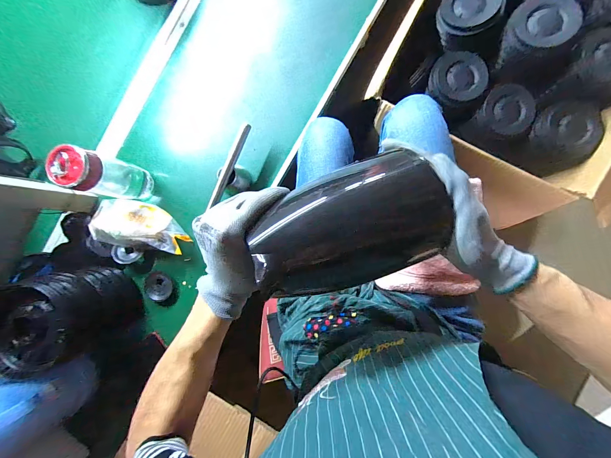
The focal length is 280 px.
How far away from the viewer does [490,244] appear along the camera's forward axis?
0.27m

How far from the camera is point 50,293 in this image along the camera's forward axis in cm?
42.6

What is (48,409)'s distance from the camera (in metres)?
0.48

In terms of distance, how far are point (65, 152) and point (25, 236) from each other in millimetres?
262

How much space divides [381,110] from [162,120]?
463mm

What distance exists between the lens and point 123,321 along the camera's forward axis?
61.4 centimetres

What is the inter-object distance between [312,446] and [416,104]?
466 millimetres

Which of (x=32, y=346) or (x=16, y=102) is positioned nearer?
(x=32, y=346)

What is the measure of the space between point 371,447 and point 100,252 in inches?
23.42

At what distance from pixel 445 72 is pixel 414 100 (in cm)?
23.4

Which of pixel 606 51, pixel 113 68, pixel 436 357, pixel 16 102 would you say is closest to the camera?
pixel 436 357

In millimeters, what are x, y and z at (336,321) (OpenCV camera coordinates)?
(49, 146, 444)

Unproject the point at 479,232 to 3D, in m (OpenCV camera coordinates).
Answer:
(0.163, 0.004, 0.262)

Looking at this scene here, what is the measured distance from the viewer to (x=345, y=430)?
23.0 centimetres

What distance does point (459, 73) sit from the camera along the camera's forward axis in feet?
1.96

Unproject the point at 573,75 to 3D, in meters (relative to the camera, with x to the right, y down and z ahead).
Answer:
(0.535, -0.308, 0.561)

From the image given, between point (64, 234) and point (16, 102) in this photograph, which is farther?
point (16, 102)

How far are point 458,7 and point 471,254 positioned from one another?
23.42 inches

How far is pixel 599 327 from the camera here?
10.07 inches

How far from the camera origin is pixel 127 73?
894mm

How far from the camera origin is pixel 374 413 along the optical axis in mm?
239

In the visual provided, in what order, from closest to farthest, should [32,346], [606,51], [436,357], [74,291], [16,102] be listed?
[436,357] → [32,346] → [74,291] → [606,51] → [16,102]

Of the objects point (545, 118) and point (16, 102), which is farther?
point (16, 102)
